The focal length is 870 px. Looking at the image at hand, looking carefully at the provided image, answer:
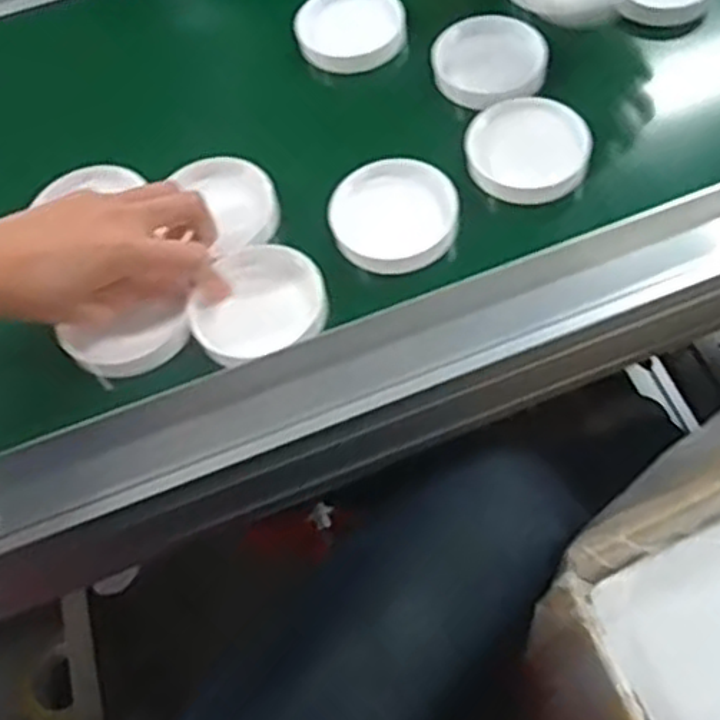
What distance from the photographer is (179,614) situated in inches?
48.92

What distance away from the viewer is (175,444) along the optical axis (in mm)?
491

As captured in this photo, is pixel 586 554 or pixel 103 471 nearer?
pixel 586 554

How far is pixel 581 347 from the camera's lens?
503 millimetres

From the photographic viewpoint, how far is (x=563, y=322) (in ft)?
1.617

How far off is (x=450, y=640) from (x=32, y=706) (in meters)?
0.819

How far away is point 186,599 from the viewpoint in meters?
1.248

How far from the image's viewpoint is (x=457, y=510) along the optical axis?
1.748ft

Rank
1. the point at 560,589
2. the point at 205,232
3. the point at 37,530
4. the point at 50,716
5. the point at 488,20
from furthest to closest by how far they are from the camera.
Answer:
the point at 50,716, the point at 488,20, the point at 205,232, the point at 37,530, the point at 560,589

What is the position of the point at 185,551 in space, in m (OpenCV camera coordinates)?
(-0.235, 0.257, 1.263)

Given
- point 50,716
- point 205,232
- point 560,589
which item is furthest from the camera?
point 50,716

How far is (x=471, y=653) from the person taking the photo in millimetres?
527

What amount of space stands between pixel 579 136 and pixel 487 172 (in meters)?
0.063

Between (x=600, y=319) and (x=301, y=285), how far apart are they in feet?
0.584

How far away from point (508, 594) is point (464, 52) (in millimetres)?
369

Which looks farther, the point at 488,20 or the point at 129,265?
the point at 488,20

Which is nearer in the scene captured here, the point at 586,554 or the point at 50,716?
the point at 586,554

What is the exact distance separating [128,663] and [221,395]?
2.780 feet

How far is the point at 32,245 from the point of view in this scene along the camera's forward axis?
493mm

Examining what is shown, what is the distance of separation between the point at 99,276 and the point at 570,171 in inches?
11.37

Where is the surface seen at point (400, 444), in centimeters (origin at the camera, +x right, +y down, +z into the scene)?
(2.5, 5.0, 53.6)

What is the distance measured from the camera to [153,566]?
50.21 inches

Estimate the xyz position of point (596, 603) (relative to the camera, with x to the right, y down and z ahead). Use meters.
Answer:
(0.117, 0.118, 0.434)
